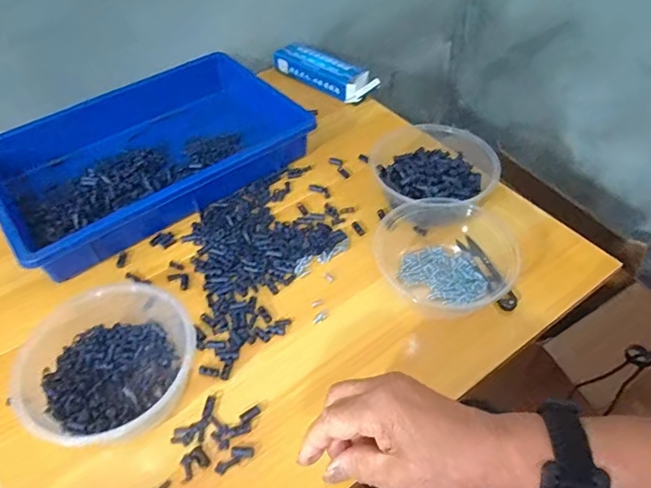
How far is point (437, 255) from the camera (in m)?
0.48
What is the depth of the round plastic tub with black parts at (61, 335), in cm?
42.8
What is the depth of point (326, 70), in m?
0.75
